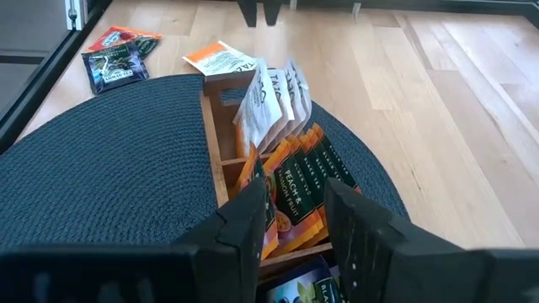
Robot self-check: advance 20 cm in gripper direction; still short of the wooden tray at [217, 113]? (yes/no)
no

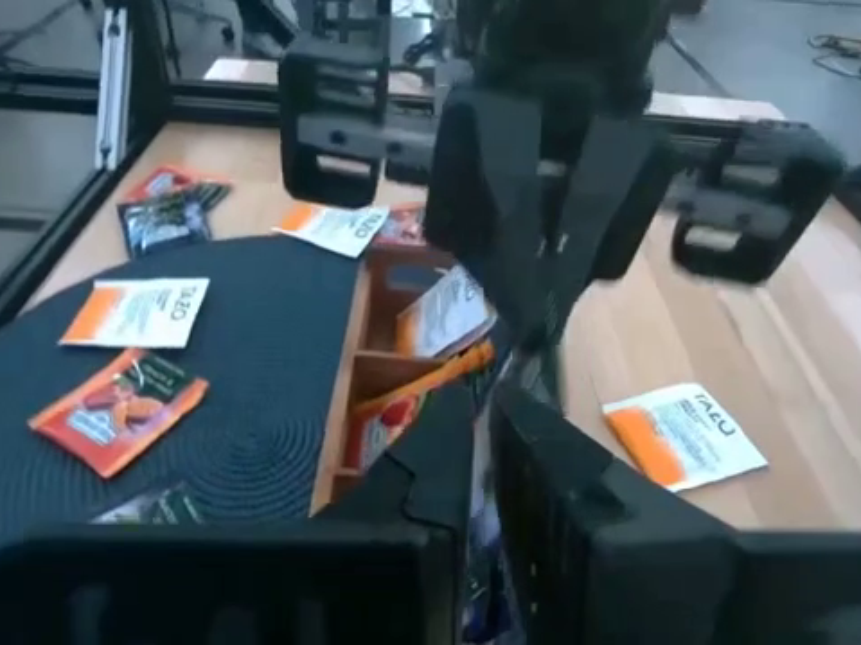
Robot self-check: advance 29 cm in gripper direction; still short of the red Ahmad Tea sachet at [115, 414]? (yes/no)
no

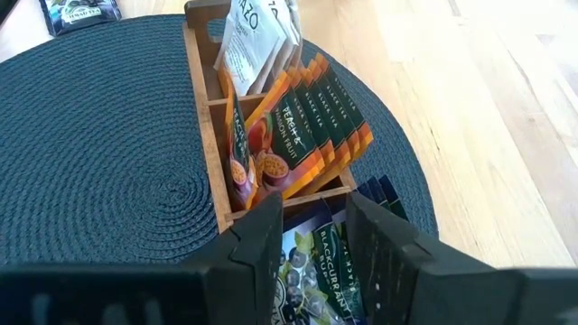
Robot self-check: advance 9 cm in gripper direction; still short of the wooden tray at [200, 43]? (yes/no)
yes

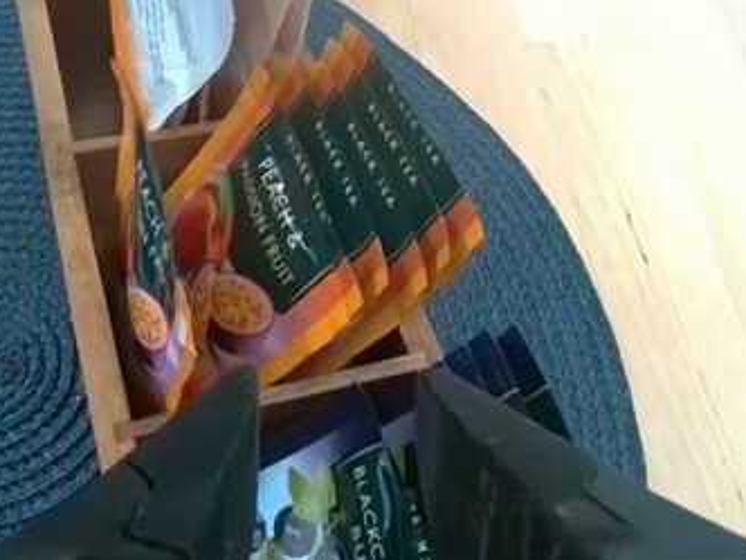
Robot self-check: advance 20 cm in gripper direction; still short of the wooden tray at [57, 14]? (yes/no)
no

